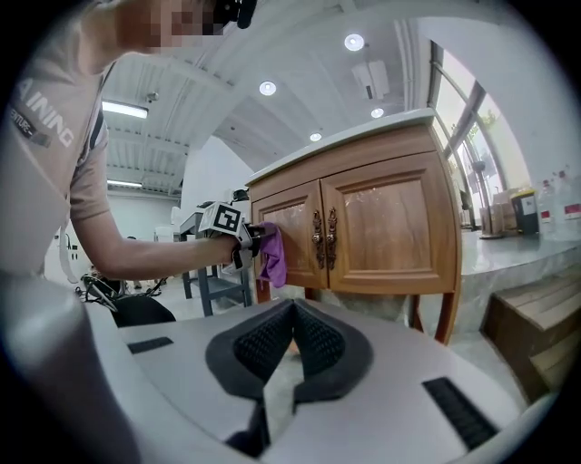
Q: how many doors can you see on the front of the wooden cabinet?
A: two doors
Q: Tell me how far into the scene the spot at pixel (215, 157) sits, measured from the camera. Give it in meters.
A: The spot at pixel (215, 157) sits about 3.49 metres away.
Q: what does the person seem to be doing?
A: wiping down a wooden cabinet
Q: Report the depth value at the cloth at (273, 258). Give it in meters.
A: 0.40 metres from the camera.
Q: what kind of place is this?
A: it's a bright indoor room with white walls, ceiling lights and tall windows on the right.
